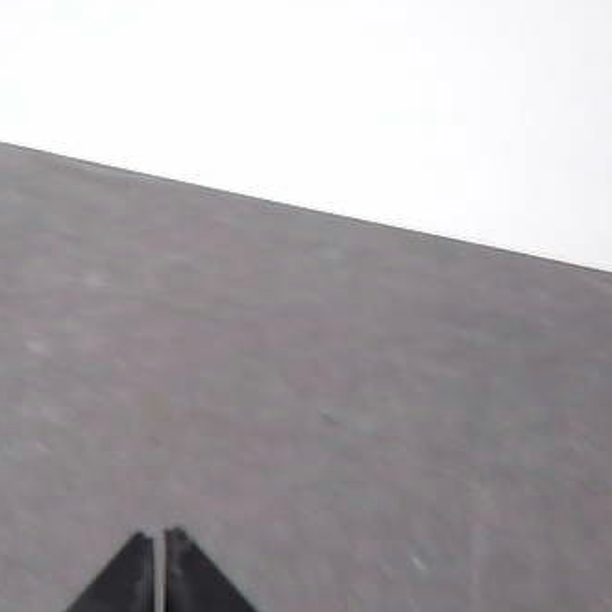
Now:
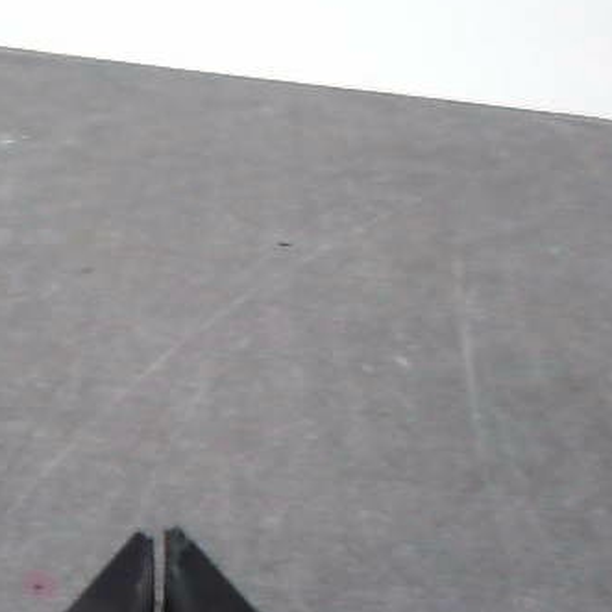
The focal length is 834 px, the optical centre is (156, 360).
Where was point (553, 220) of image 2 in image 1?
[580, 407]
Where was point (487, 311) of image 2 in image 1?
[501, 511]
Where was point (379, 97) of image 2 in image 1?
[439, 241]
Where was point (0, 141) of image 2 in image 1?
[90, 281]
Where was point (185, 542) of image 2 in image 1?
on the gripper
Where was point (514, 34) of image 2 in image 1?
[572, 199]
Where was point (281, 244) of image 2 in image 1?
[327, 419]
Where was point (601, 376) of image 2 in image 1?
[592, 594]
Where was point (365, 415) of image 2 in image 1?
out of view
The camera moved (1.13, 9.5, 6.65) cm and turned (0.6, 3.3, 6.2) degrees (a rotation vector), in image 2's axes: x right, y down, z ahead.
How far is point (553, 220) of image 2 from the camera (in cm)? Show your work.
In image 1: (580, 407)
Lens distortion: small
Without the rotation = (580, 407) rotated by (-0.6, -3.3, -6.2) degrees = (524, 372)
Disparity in y = 372 − 220 = 152 px
Pixels from centre = 372 − 360 = 12 px
Depth = (focal length × move down − pixels from centre × move ahead) / disparity = (834 × 9.5 − 12 × 6.65) / 152 = (7923 − 79.8) / 152 = 7843.2 / 152 = 51.6 cm
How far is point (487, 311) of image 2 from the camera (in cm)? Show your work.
In image 1: (501, 511)
Lens distortion: small
Without the rotation = (501, 511) rotated by (-0.6, -3.3, -6.2) degrees = (461, 482)
Disparity in y = 482 − 311 = 171 px
Pixels from centre = 482 − 360 = 122 px
Depth = (focal length × move down − pixels from centre × move ahead) / disparity = (834 × 9.5 − 122 × 6.65) / 171 = (7923 − 811.3) / 171 = 7111.7 / 171 = 41.6 cm
